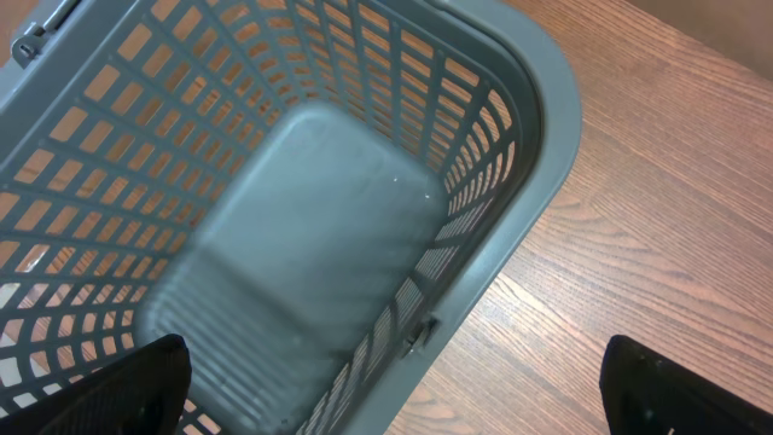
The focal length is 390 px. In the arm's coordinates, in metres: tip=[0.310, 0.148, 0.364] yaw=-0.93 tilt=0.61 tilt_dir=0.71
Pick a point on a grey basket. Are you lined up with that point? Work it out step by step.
Grey basket: pixel (323, 282)
Where the gripper would land if lowered vertically: (401, 298)
Error right in the picture ≈ -0.090 m
Error up in the picture ≈ 0.016 m
Picture right, in the arm's axes = (cos(yaw), sin(yaw)) = (cos(-0.93), sin(-0.93)) = (0.598, -0.802)
Picture up, in the arm's axes = (-sin(yaw), cos(yaw)) = (0.802, 0.598)
Move = error right * picture right + error up * picture up = -0.090 * (0.598, -0.802) + 0.016 * (0.802, 0.598) = (-0.041, 0.082) m
Goal = tip + move = (0.310, 0.148) + (-0.041, 0.082) = (0.269, 0.230) m
Distance to move = sqrt((-0.041)^2 + 0.082^2) = 0.092 m
Lined up (within 0.02 m)? 0.092 >= 0.02, so no
